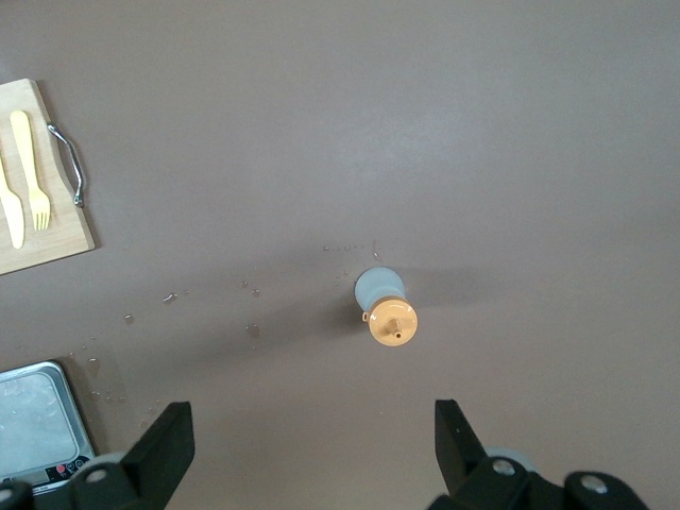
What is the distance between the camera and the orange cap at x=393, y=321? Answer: That's 44.3 centimetres.
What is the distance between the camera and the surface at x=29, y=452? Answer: That's 59.5 centimetres.
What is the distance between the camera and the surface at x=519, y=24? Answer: That's 55.4 centimetres.
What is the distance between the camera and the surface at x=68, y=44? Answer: That's 55.2 centimetres.
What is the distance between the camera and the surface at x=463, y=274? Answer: That's 60.5 centimetres.
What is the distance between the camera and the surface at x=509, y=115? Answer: That's 57.1 centimetres.
